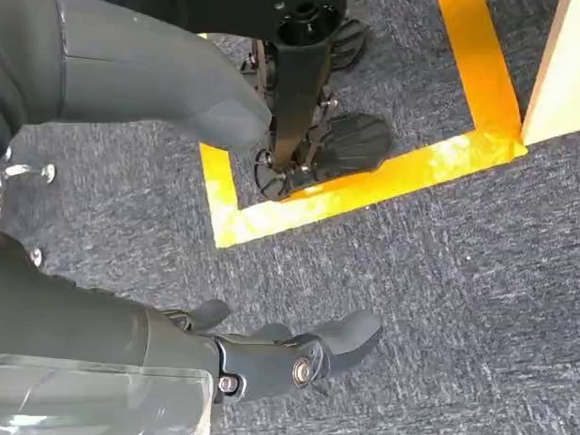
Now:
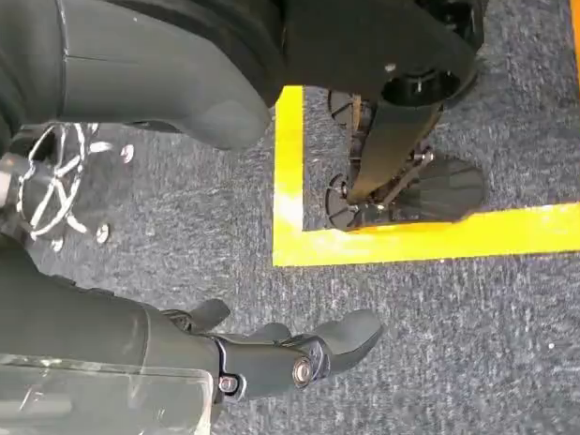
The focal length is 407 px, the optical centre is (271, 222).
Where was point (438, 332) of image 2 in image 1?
[375, 271]
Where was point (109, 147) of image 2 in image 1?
[27, 169]
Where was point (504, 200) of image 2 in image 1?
[408, 143]
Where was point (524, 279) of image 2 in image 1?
[437, 207]
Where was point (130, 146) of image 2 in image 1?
[50, 165]
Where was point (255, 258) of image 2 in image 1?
[198, 245]
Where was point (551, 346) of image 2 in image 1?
[468, 258]
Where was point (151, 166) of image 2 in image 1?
[77, 180]
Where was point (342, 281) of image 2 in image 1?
[283, 247]
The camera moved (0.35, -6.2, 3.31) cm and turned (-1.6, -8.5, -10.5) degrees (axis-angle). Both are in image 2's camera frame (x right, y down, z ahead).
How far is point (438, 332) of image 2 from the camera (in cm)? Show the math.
Match in image 1: (375, 271)
Lens distortion: small
Without the rotation = (375, 271) rotated by (1.6, 8.5, 10.5) degrees = (431, 286)
Disparity in y = 286 - 332 = -46 px
Pixels from centre = 286 - 222 = 64 px
Depth = (focal length * move down - pixels from centre * move ahead) / disparity = (407 * (-6.2) - 64 * 3.31) / (-46) = (-2523.4 - 211.84) / (-46) = -2735.24 / (-46) = 59.5 cm
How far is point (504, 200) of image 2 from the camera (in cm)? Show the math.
Match in image 1: (408, 143)
Lens distortion: small
Without the rotation = (408, 143) rotated by (1.6, 8.5, 10.5) degrees = (494, 160)
Disparity in y = 160 - 200 = -40 px
Pixels from centre = 160 - 222 = -62 px
Depth = (focal length * move down - pixels from centre * move ahead) / disparity = (407 * (-6.2) - (-62) * 3.31) / (-40) = (-2523.4 - (-205.22)) / (-40) = -2318.18 / (-40) = 58.0 cm
